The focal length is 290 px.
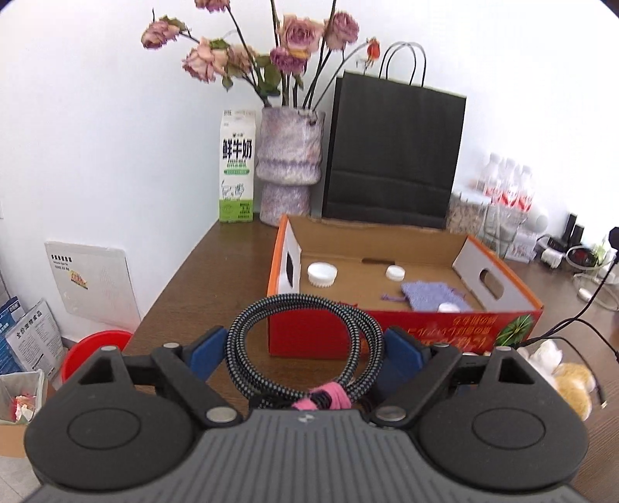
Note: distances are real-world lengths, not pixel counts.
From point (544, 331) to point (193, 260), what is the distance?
562mm

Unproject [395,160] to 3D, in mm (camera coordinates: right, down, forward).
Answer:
(166, -185, 506)

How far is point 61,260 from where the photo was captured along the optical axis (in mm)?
747

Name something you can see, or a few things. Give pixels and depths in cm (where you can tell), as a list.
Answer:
- coiled cable (305, 348)
- cardboard box (445, 327): 25.3 cm

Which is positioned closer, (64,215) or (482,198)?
(482,198)

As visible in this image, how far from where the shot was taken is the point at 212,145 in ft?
1.97

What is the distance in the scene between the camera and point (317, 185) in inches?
23.47

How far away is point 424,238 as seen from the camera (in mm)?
448

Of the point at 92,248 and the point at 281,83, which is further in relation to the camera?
the point at 92,248

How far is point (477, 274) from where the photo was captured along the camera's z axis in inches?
15.88

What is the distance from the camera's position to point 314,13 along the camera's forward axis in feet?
1.49

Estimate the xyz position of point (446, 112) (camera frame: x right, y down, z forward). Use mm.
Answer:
(262, -277, 450)

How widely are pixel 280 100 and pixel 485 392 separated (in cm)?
54.8

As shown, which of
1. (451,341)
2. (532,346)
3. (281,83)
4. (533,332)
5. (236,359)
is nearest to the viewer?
(236,359)

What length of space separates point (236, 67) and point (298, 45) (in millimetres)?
116

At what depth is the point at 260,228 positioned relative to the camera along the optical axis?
0.56m

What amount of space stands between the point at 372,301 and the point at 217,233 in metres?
0.31

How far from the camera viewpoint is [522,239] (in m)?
0.53
